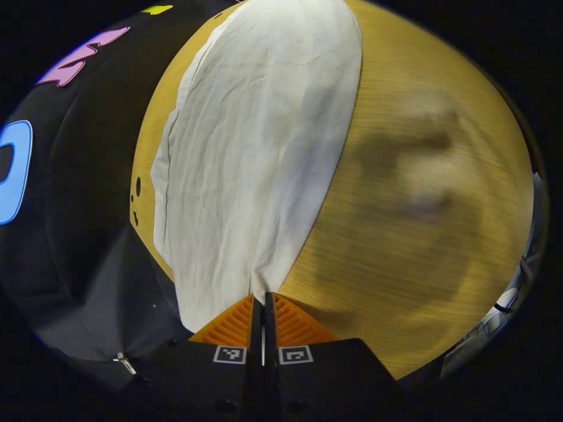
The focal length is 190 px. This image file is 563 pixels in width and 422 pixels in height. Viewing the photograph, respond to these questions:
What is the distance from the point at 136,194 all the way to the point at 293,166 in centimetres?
48.0

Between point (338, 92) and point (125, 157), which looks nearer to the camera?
point (338, 92)

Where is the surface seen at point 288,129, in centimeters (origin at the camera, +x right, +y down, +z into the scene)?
(0.6, -6.3, 11.8)

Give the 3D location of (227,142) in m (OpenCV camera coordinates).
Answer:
(-0.046, -0.069, 0.151)

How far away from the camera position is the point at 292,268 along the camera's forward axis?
12.5cm

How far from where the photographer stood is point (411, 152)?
8.1cm

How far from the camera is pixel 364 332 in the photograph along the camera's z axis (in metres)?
0.09

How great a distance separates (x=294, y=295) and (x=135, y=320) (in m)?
0.54

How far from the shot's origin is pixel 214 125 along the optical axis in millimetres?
160

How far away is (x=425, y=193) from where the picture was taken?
78 mm

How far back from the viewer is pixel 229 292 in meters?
0.15

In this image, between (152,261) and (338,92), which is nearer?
(338,92)

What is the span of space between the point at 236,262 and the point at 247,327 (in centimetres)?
7.0

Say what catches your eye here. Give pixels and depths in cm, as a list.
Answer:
- wooden table (417,245): 8.2 cm

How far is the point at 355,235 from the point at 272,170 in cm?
7.3

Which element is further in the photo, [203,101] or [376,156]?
[203,101]

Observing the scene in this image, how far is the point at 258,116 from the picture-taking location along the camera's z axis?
13.2 centimetres

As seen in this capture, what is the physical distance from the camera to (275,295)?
0.13 meters
